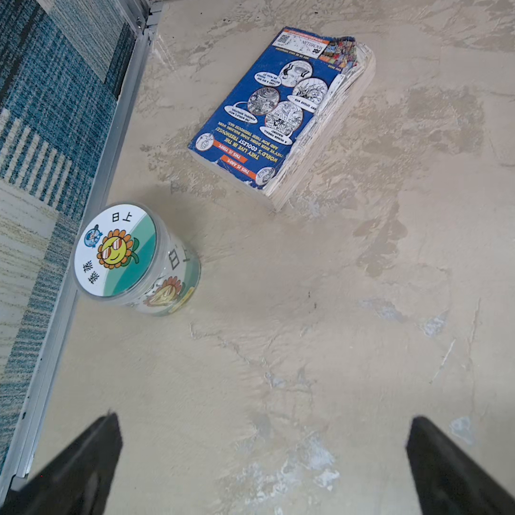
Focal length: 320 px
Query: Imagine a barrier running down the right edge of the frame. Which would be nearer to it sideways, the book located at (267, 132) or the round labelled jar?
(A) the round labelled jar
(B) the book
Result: B
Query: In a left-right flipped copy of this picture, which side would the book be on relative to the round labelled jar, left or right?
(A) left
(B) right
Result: A
